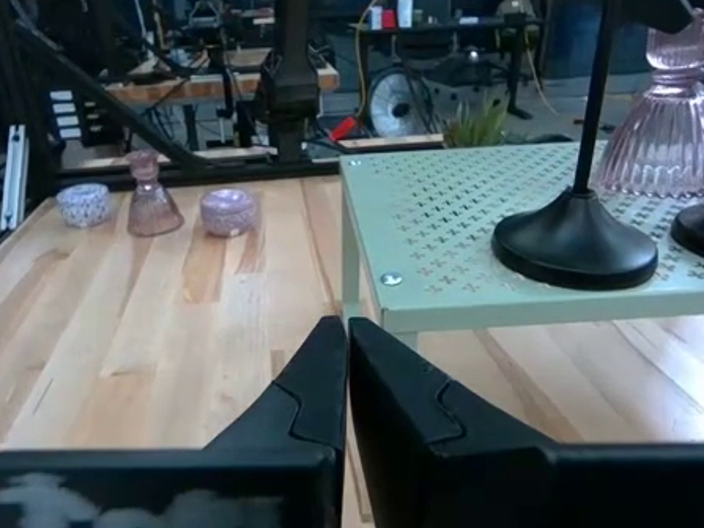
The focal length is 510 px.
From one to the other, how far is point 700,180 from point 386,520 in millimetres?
283

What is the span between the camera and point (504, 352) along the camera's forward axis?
396 millimetres

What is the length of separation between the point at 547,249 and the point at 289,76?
0.55 m

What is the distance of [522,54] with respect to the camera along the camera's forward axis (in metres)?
4.33

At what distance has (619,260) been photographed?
0.22 metres

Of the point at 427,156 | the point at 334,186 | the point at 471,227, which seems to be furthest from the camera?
the point at 334,186

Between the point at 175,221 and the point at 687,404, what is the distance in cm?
51.9

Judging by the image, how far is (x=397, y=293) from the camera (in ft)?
0.70

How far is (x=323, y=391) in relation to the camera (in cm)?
7.2

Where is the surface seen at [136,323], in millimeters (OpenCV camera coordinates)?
(-186, 52, 428)

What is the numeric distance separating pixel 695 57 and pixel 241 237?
43.4 cm

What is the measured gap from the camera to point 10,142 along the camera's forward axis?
648 millimetres

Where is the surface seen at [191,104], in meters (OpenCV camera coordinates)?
(-0.530, -0.525, 1.648)

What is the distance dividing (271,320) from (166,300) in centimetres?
10.8

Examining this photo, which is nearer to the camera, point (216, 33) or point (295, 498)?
point (295, 498)

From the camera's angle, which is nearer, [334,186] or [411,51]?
[334,186]

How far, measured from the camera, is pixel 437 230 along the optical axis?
0.27 metres

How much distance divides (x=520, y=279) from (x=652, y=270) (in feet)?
0.18

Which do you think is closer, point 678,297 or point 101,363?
point 678,297

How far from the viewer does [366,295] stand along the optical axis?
0.46m

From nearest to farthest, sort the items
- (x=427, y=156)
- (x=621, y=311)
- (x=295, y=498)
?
(x=295, y=498), (x=621, y=311), (x=427, y=156)

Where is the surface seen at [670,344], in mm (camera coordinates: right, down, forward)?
(237, 60, 405)

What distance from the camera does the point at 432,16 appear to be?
142.38 inches
